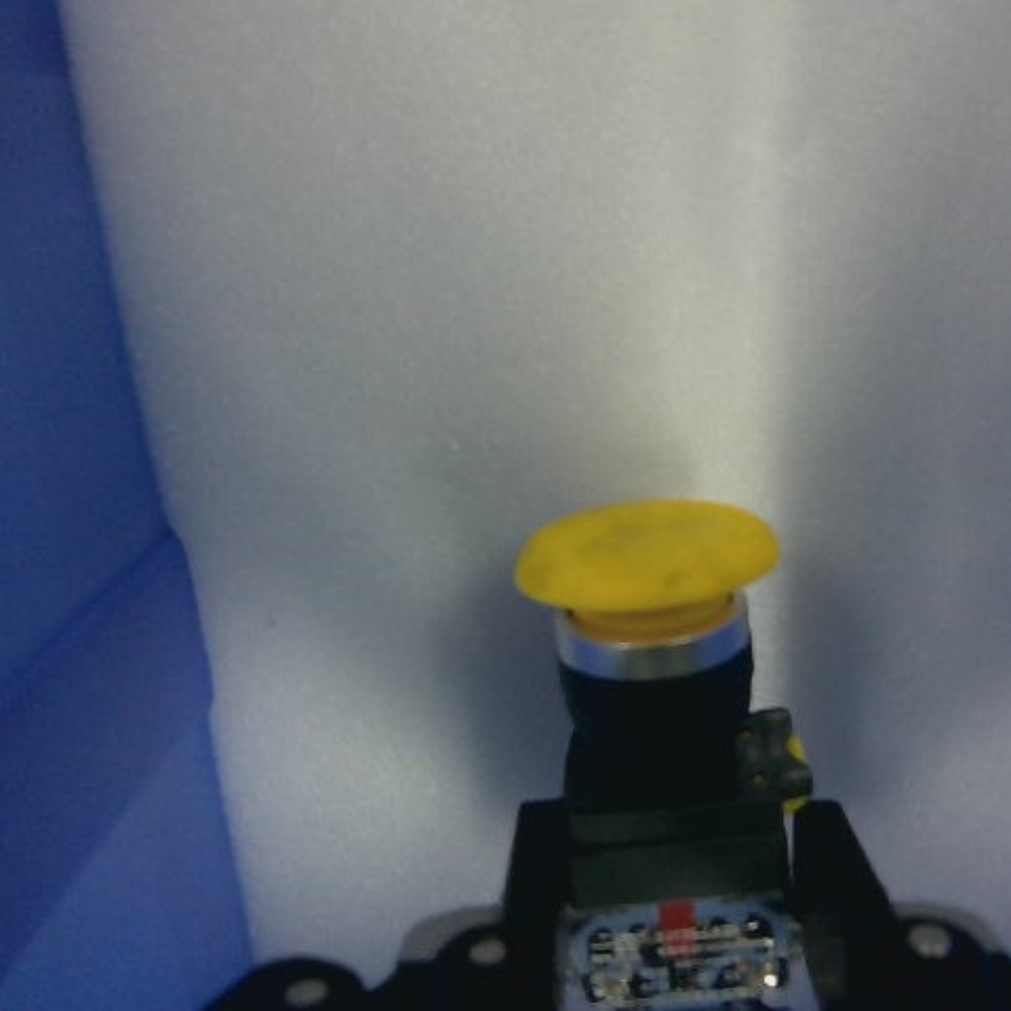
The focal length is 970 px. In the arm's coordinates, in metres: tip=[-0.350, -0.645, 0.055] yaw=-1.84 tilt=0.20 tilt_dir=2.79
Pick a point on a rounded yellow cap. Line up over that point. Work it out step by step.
Rounded yellow cap: at (647, 569)
Spot straight below the gripper: (680, 865)
Gap right in the picture ≈ -0.005 m
Gap up in the picture ≈ 0.053 m
Picture right, in the arm's axes = (cos(yaw), sin(yaw)) = (cos(-1.84), sin(-1.84)) = (-0.266, -0.964)
Picture up, in the arm's axes = (-sin(yaw), cos(yaw)) = (0.964, -0.266)
Move = gap right × picture right + gap up × picture up = -0.005 × (-0.266, -0.964) + 0.053 × (0.964, -0.266) = (0.052, -0.009) m
Goal = tip + move = (-0.350, -0.645) + (0.052, -0.009) = (-0.298, -0.654) m
Length of the move = √(0.052² + (-0.009)²) = 0.053 m
Lined up to begin with (within 0.02 m)? 0.053 ≥ 0.02, so no
